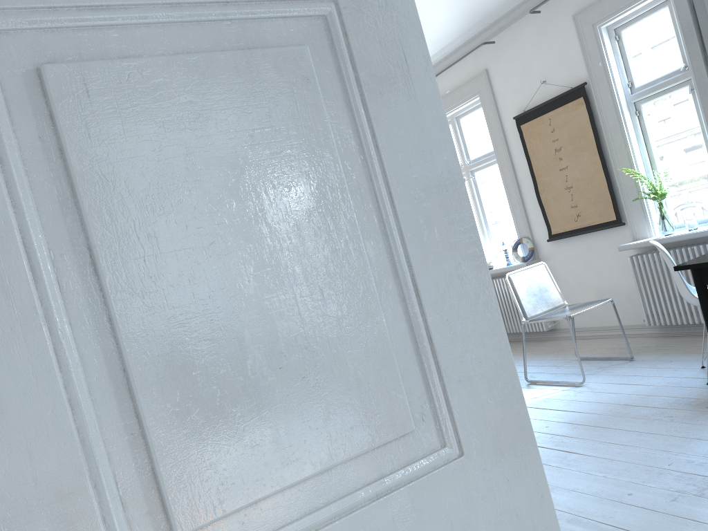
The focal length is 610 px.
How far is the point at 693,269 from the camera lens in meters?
2.72

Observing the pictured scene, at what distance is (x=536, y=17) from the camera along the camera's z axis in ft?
16.3

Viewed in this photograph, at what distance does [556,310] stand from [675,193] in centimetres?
113

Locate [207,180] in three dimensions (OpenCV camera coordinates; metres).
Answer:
(-0.16, -0.10, 0.67)

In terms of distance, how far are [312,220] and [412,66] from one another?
0.27 m

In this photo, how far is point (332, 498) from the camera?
71 cm

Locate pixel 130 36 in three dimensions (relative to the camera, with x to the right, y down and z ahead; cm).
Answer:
(-24, -26, 66)

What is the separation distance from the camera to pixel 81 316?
60cm

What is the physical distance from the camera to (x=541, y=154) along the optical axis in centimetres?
521

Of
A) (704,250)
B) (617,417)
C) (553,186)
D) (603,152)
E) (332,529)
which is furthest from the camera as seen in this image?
(553,186)

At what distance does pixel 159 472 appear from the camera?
61 cm

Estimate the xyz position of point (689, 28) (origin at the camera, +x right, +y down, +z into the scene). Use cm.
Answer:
(97, -71, 176)

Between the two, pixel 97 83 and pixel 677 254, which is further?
pixel 677 254

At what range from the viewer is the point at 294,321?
70 centimetres

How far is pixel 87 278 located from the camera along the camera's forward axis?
609 millimetres

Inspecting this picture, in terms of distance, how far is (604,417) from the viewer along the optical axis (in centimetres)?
329

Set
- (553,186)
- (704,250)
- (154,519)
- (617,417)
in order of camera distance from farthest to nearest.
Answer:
(553,186) > (704,250) > (617,417) > (154,519)

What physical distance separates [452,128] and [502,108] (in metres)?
0.84

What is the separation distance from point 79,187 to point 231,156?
0.16 meters

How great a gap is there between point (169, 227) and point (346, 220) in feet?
0.69

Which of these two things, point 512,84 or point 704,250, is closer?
point 704,250

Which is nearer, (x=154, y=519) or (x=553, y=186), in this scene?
(x=154, y=519)

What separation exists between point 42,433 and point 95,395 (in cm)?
6
